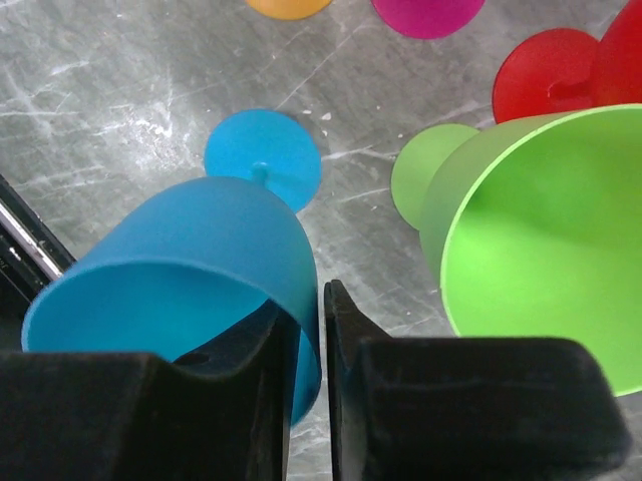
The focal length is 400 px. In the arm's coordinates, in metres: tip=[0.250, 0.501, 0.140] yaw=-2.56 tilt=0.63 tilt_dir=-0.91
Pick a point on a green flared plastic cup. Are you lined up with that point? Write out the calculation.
Green flared plastic cup: at (532, 217)
Spot straight below the gripper: (320, 282)
Offset right in the image ≈ 0.098 m
Offset up in the image ≈ 0.016 m
Image right, in the arm's axes = (cos(yaw), sin(yaw)) = (cos(-2.56), sin(-2.56)) = (-0.836, -0.549)
Image up, in the arm's axes = (-sin(yaw), cos(yaw)) = (0.549, -0.836)
Move = offset right × image right + offset up × image up = 0.098 × (-0.836, -0.549) + 0.016 × (0.549, -0.836) = (-0.073, -0.067) m
Target = tip + move = (0.250, 0.501) + (-0.073, -0.067) = (0.177, 0.434) m
Length of the move = √((-0.073)² + (-0.067)²) = 0.099 m
Lined up (within 0.02 m)? 0.099 ≥ 0.02, so no
